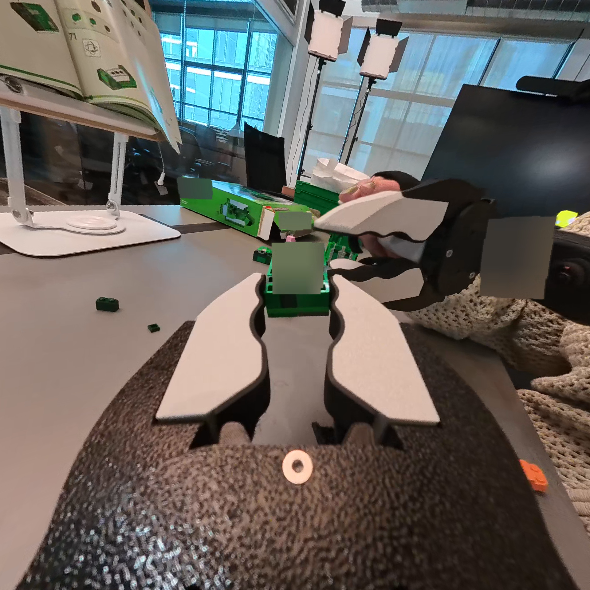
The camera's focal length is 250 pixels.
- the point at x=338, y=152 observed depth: 4.15 metres
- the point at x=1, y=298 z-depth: 0.22 metres
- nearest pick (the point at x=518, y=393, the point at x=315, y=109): the point at x=518, y=393
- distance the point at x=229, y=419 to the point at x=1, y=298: 0.29 metres
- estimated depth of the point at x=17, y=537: 0.10 metres
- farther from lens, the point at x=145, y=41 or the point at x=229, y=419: the point at x=145, y=41
